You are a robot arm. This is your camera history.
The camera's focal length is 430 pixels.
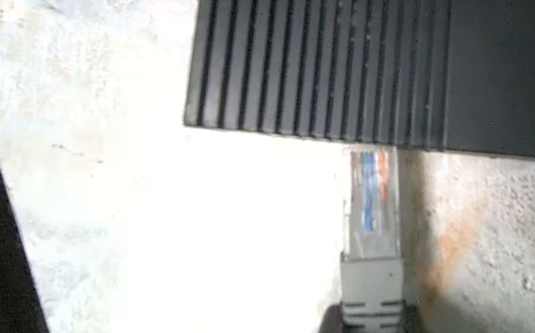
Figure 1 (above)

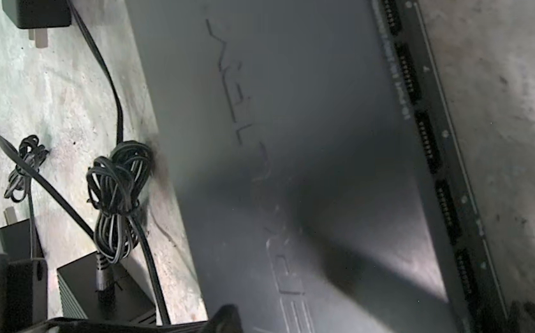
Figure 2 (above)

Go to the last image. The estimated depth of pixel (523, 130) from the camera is 82 millimetres.
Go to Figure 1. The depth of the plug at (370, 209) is 88 millimetres.
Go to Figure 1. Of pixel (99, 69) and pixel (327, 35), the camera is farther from pixel (99, 69).
